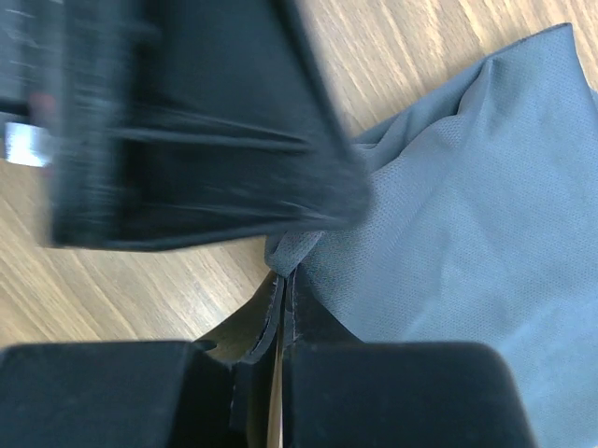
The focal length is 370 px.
Q1. closest to cam between the spot at (565, 65) and the spot at (111, 432)?
A1. spot at (111, 432)

Q2. What is the distance between the camera and the spot at (121, 247)? Measure in centimetres. Roughly is fine. Just the number.
A2. 7

Q3. what depth is the spot at (472, 332) at
Measure in centimetres. Roughly is fine. Just the number.
A3. 19

